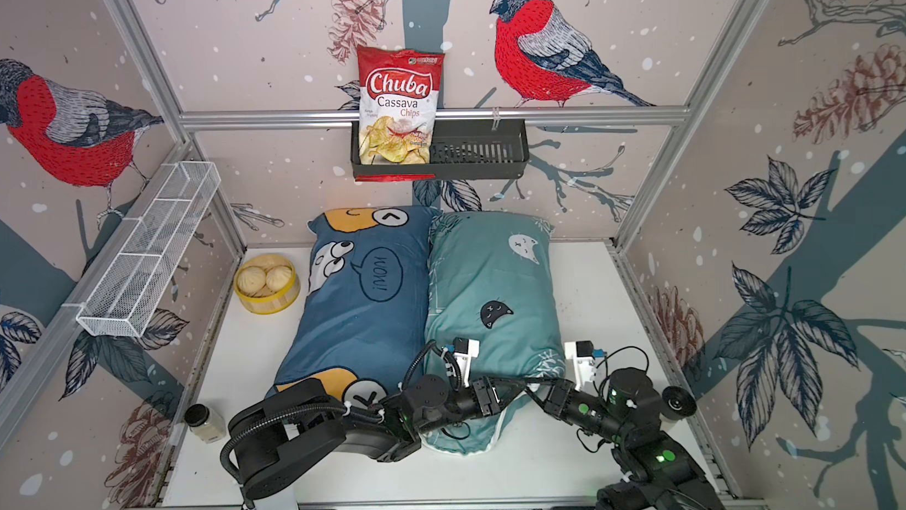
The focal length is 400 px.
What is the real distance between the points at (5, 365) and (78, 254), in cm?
21.4
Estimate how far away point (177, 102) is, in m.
0.921
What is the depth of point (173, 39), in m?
0.824
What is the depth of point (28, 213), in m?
0.608
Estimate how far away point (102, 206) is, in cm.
75.7
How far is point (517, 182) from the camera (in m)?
1.134
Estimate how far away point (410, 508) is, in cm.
77.8
